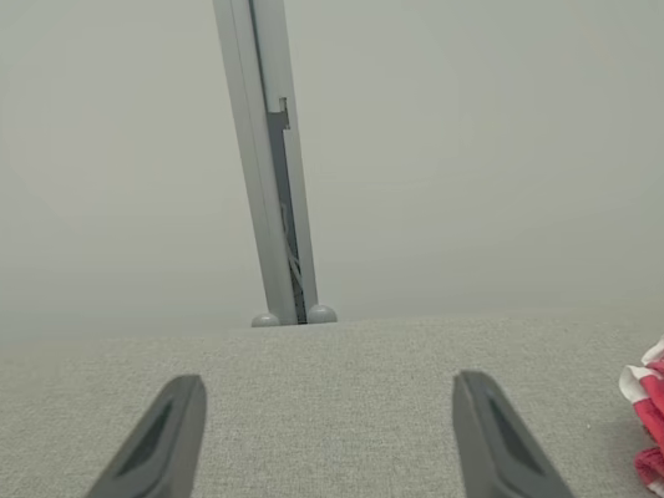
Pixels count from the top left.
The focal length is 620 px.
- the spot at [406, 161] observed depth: 741 millimeters
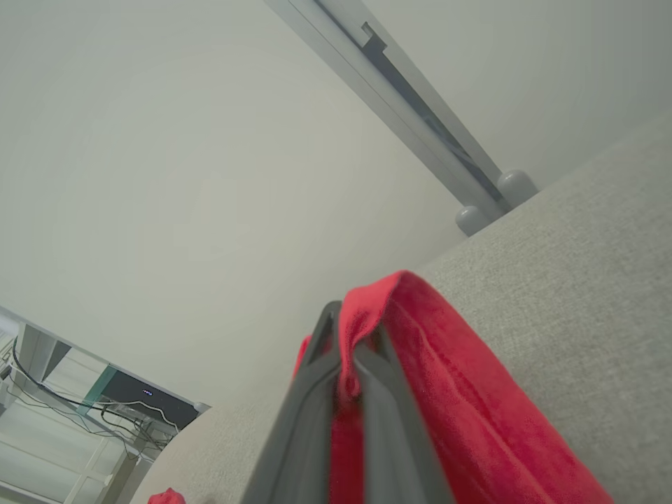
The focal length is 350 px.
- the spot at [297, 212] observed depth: 570 millimeters
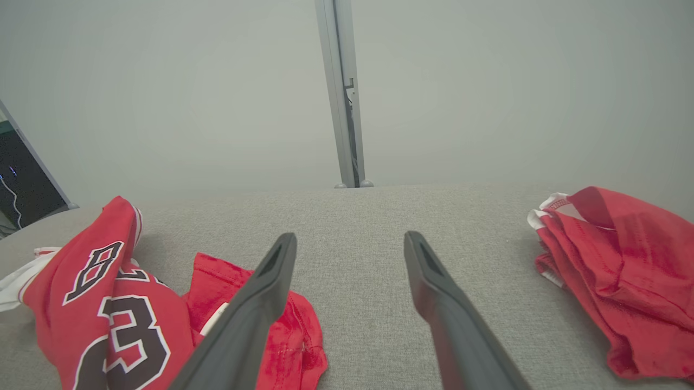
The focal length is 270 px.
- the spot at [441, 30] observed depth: 549 millimeters
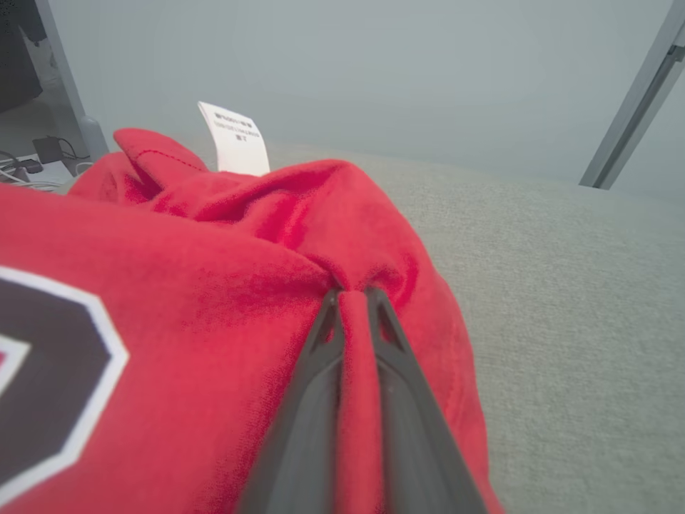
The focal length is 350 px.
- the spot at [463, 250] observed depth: 233 millimeters
